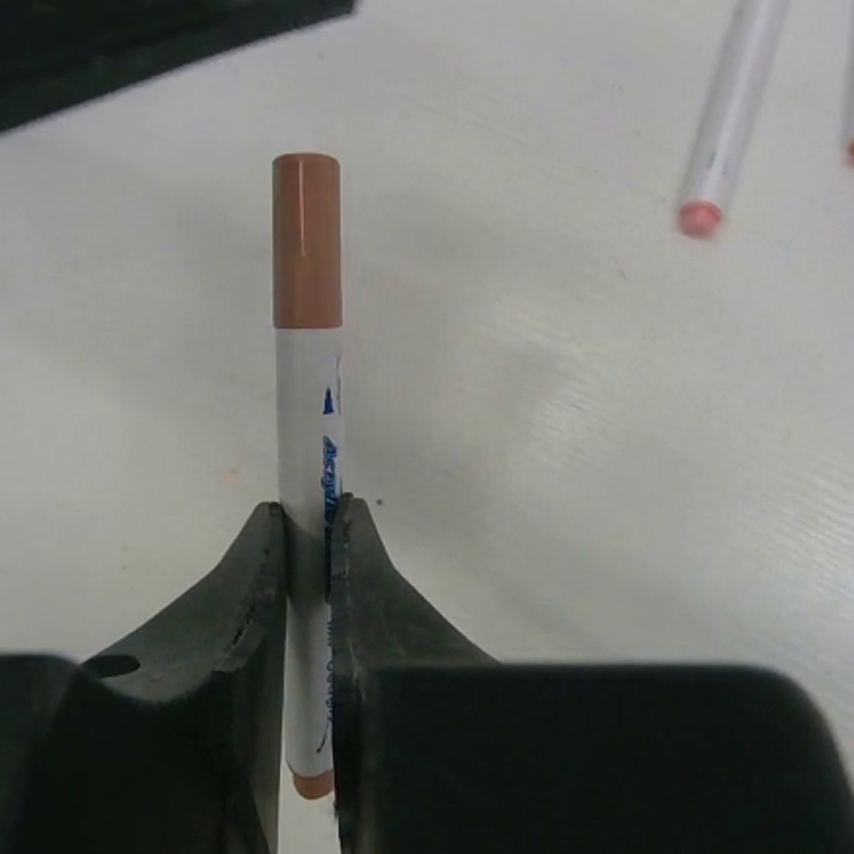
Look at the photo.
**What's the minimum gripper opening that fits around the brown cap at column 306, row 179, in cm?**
1.1 cm

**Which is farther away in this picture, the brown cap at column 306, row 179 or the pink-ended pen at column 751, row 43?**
The pink-ended pen

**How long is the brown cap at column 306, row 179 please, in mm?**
30 mm

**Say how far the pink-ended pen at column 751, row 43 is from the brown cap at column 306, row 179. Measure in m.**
0.189 m

